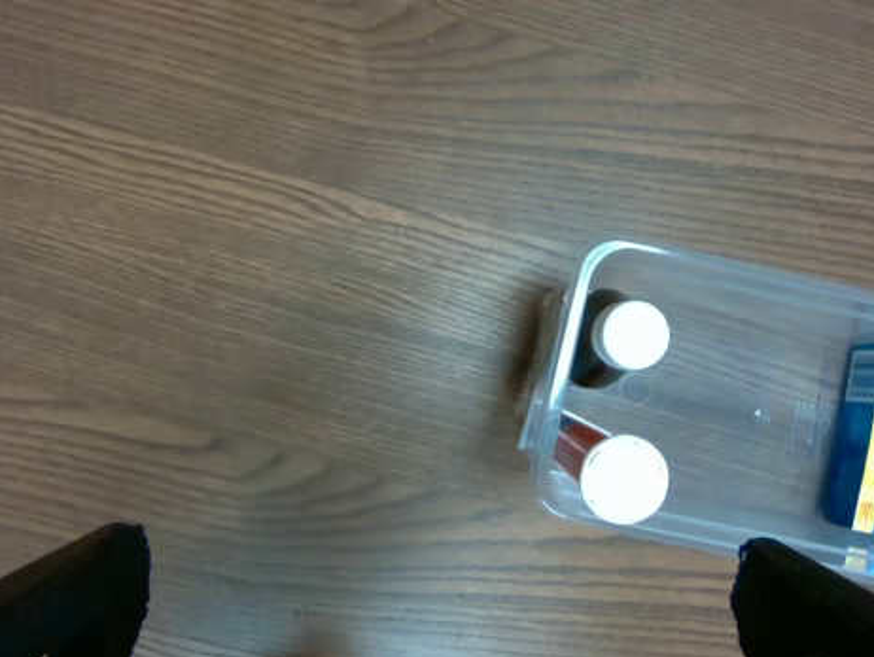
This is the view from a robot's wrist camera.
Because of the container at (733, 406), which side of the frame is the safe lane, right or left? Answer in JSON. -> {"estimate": "left"}
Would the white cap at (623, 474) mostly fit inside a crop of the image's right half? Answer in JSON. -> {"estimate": "yes"}
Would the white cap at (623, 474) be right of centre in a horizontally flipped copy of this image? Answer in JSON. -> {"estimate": "no"}
